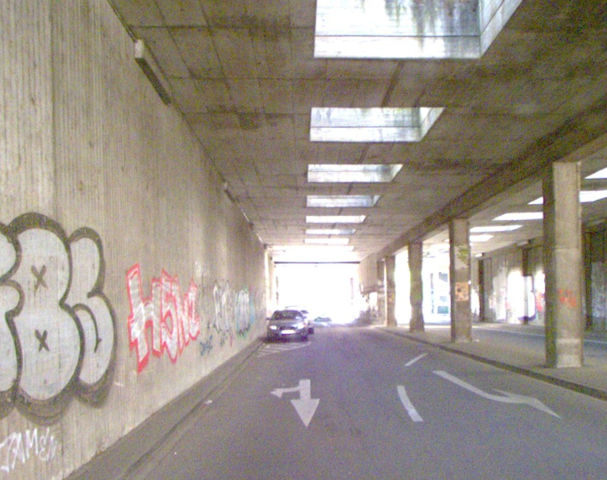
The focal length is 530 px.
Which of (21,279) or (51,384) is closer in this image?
(21,279)

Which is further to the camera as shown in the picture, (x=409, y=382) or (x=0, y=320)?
(x=409, y=382)

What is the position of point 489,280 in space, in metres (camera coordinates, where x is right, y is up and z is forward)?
(13.44, -3.08, 38.26)

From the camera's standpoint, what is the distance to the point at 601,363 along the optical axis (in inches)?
500

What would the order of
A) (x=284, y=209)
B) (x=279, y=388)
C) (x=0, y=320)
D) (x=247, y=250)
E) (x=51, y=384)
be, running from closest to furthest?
(x=0, y=320) < (x=51, y=384) < (x=279, y=388) < (x=284, y=209) < (x=247, y=250)

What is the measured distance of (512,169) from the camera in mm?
12836

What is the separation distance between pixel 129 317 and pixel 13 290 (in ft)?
8.29

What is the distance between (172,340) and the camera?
27.9 feet

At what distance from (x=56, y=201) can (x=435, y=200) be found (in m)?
14.2

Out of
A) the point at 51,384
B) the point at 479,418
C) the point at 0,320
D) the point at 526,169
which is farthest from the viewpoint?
the point at 526,169

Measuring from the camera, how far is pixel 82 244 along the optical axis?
5.19 metres

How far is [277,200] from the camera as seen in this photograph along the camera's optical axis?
17308mm

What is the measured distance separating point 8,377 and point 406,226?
67.0ft

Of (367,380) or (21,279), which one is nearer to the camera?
(21,279)

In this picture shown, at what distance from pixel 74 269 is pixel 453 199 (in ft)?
46.1

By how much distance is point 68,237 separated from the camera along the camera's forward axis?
487 cm

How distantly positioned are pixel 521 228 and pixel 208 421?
70.1ft

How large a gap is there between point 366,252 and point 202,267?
24.7 metres

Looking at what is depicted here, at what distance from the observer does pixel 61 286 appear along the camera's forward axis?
465cm

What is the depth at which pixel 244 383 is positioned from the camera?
1138 centimetres

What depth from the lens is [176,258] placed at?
9041 millimetres

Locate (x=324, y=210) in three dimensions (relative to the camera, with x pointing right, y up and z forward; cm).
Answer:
(74, 94, 1892)

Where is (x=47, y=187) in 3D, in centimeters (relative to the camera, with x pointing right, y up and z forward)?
(-217, 42, 461)
